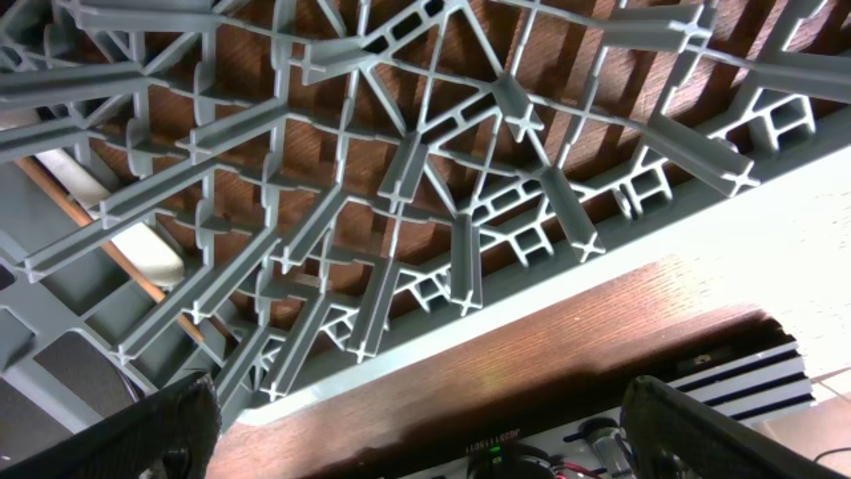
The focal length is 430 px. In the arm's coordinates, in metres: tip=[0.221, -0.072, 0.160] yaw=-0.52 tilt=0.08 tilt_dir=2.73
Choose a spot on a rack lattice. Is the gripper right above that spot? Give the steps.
Rack lattice: pixel (398, 173)
Going straight down, the gripper lands at: (447, 182)
Offset right in the image ~ -0.017 m
Offset up in the image ~ 0.022 m
Image right, in the arm's axes = (cos(yaw), sin(yaw)) = (cos(-0.52), sin(-0.52)) = (0.868, -0.497)
Image up, in the arm's axes = (-sin(yaw), cos(yaw)) = (0.497, 0.868)
Move = offset right * image right + offset up * image up = -0.017 * (0.868, -0.497) + 0.022 * (0.497, 0.868) = (-0.004, 0.028) m
Target = tip + move = (0.221, -0.072) + (-0.004, 0.028) = (0.217, -0.044) m
Distance to move = sqrt((-0.004)**2 + 0.028**2) = 0.028 m
Lined up (within 0.02 m)? 0.028 >= 0.02, so no
